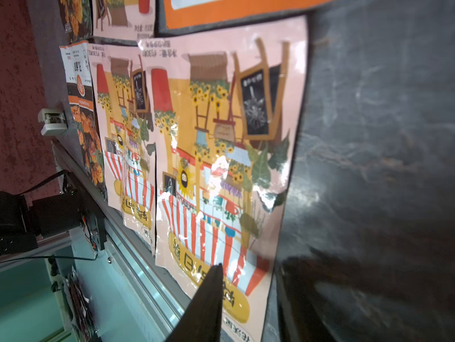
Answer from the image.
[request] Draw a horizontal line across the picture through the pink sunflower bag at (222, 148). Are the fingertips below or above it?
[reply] below
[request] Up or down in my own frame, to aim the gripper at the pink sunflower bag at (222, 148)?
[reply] up
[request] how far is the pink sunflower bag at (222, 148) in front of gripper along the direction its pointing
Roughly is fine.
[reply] 0.04 m
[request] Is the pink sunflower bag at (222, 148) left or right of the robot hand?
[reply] left
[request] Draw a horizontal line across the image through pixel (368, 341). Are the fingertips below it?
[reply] no
